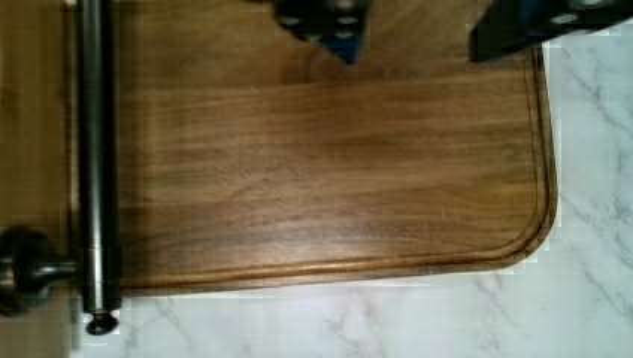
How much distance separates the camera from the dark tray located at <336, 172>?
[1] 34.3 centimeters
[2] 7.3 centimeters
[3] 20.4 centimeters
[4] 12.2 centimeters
[1]
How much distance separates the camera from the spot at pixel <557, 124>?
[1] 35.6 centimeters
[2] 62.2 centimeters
[1]
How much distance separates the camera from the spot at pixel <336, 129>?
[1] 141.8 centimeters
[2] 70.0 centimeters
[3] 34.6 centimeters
[3]
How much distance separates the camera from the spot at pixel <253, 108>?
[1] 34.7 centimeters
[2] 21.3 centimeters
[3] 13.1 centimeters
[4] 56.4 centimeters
[1]
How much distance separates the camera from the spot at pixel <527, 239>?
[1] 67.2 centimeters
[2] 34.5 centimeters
[2]
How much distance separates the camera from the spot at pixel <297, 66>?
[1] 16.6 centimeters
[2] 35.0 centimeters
[2]
